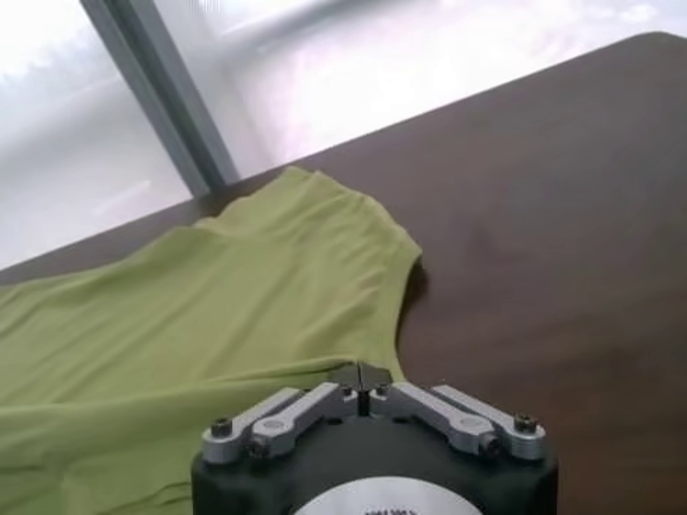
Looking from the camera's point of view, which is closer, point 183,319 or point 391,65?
point 183,319

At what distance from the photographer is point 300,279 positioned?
0.403 metres

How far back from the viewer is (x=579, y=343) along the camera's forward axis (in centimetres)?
25.9

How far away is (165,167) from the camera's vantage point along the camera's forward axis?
0.798 meters

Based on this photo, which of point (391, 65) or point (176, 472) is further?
point (391, 65)

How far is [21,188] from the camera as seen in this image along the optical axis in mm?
785

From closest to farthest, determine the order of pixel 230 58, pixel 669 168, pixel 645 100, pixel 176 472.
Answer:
pixel 176 472 < pixel 669 168 < pixel 645 100 < pixel 230 58

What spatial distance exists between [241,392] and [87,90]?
65.0cm

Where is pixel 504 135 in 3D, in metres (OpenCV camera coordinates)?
(0.174, -0.132, 0.503)

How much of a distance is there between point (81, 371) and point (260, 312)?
17.3 cm

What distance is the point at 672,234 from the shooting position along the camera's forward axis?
0.992 feet

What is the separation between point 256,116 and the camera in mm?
768

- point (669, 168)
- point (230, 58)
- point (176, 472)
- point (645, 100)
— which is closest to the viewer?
point (176, 472)

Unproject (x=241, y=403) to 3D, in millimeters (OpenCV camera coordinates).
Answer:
(-66, 94, 295)

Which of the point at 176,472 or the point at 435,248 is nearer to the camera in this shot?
the point at 176,472

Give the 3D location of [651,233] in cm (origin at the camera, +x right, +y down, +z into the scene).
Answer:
(20.6, -1.6, 31.0)

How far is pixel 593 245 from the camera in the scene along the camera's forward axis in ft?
1.044

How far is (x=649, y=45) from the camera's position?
56.8 centimetres

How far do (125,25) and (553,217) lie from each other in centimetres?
67.2

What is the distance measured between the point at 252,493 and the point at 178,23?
73.6 cm

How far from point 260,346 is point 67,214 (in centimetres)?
65.4

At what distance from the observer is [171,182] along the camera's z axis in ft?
2.660

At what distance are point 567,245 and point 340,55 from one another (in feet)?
1.753
